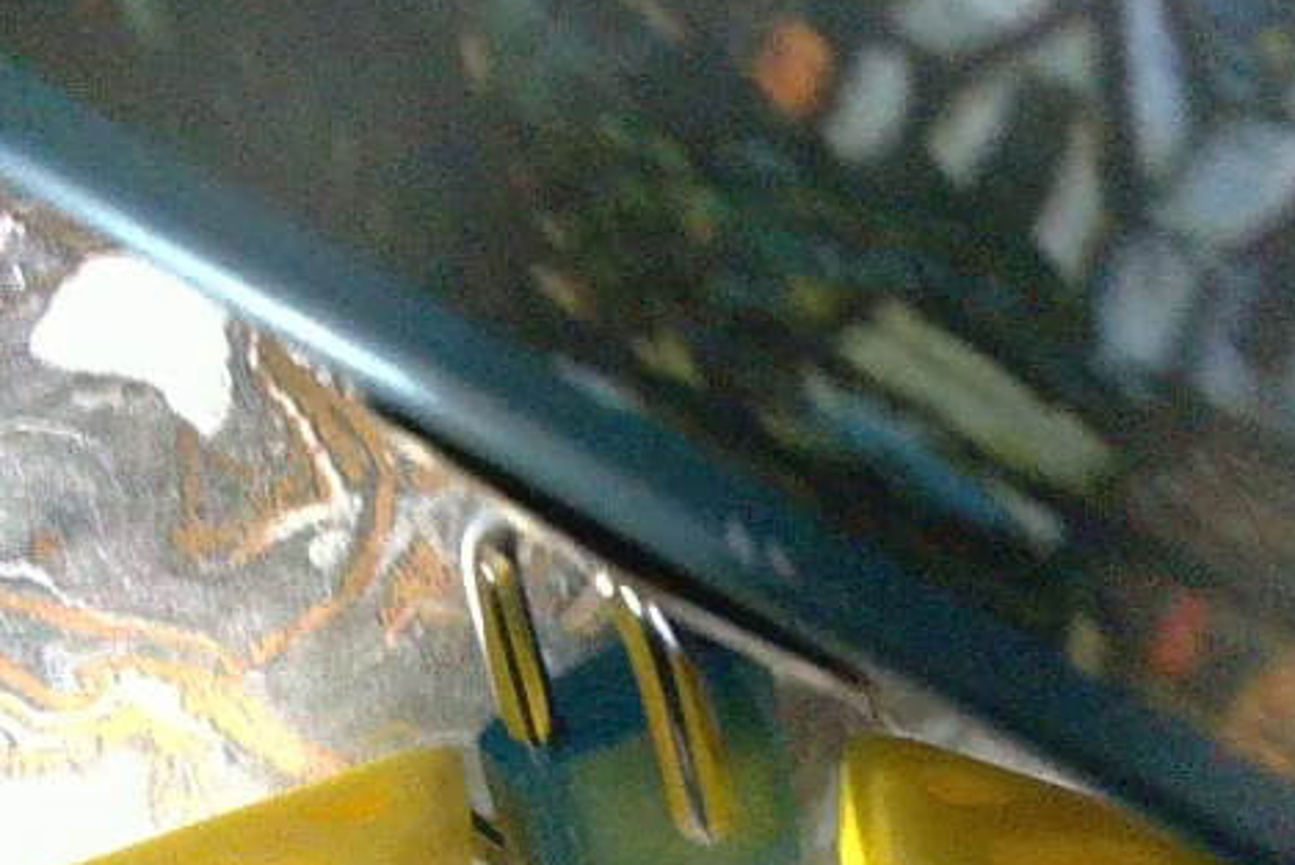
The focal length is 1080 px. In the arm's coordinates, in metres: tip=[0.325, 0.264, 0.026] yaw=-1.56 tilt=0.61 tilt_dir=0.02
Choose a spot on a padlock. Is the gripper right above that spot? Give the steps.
Padlock: pixel (633, 833)
Spot straight below the gripper: (656, 796)
Gap right in the image ≈ -0.002 m
Gap up in the image ≈ -0.001 m
Image right, in the arm's axes = (cos(yaw), sin(yaw)) = (cos(-1.56), sin(-1.56)) = (0.011, -1.000)
Image up, in the arm's axes = (-sin(yaw), cos(yaw)) = (1.000, 0.011)
Move = gap right × image right + gap up × image up = -0.002 × (0.011, -1.000) + (-0.001) × (1.000, 0.011) = (-0.001, 0.002) m
Target = tip + move = (0.325, 0.264) + (-0.001, 0.002) = (0.324, 0.266) m
Length of the move = √((-0.001)² + 0.002²) = 0.002 m
Lined up (within 0.02 m)? 0.002 < 0.02, so yes
